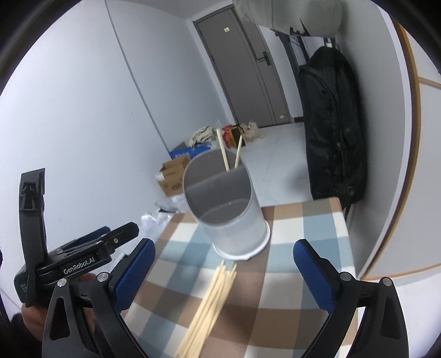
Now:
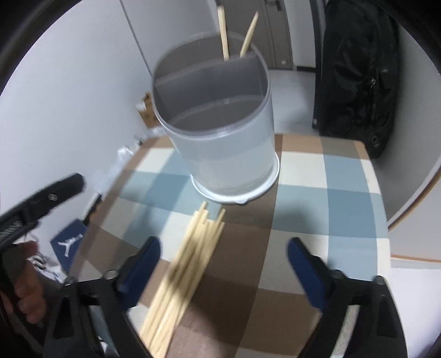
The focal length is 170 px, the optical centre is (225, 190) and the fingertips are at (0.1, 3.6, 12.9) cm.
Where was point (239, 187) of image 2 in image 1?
[244, 249]
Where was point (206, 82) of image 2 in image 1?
[217, 188]
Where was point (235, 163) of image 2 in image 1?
[238, 238]
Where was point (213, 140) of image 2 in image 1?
[225, 228]
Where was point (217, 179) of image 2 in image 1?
[230, 247]
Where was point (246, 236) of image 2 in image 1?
[250, 279]
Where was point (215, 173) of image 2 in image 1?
[228, 244]
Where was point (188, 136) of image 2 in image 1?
[211, 226]
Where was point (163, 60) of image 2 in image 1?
[187, 170]
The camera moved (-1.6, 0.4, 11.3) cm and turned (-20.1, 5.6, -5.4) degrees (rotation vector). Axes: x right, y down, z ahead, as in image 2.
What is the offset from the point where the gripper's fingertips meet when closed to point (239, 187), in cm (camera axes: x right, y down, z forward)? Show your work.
Same point in image 1: (244, 249)
Lens distortion: small
With the camera's turn undone = (244, 249) rotated by (20.1, -5.6, 5.4) degrees = (224, 188)
Parallax in x = 224 - 239 = -15 px
Pixels from centre = 224 - 225 = -1 px
Depth = (focal length · move right - pixels from centre · move ahead) / parallax = (170 · (-1.6) - (-1) · 11.3) / (-15) = (-272 - (-11.3)) / (-15) = -260.7 / (-15) = 17.4 cm
Right of the camera = (x - centre x) · depth / focal length = (239 - 225) · 17.4 / 170 = 1.4 cm
Down from the camera = (y - centre y) · depth / focal length = (187 - 190) · 17.4 / 170 = -0.3 cm
From the fingertips = (right, down, depth) - fingertips = (1.4, -0.3, 17.4) - (0.1, 3.6, 12.9) = (1.3, -3.9, 4.5) cm
Would the fingertips close on that exact spot? no
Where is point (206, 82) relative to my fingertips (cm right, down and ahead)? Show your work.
Same point in image 1: (217, 188)
Lens distortion: too large to triangulate
Depth by eye ≈ 14.0 cm
Right of the camera ≈ -1.9 cm
Down from the camera ≈ -10.6 cm
From the fingertips = (right, down, depth) - fingertips = (-1.9, -10.6, 14.0) - (0.1, 3.6, 12.9) = (-2.0, -14.2, 1.1) cm
Would the fingertips close on that exact spot? no
